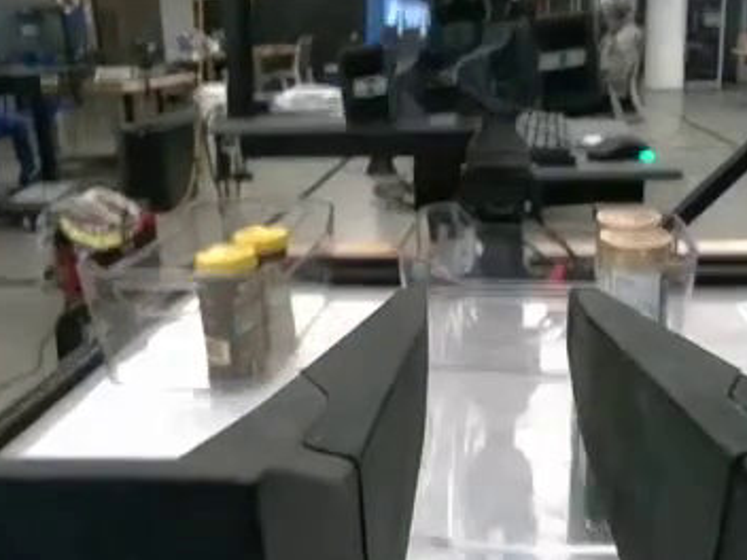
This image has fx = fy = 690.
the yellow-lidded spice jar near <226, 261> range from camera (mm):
574
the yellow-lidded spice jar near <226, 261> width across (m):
0.05
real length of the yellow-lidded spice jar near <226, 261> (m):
0.11
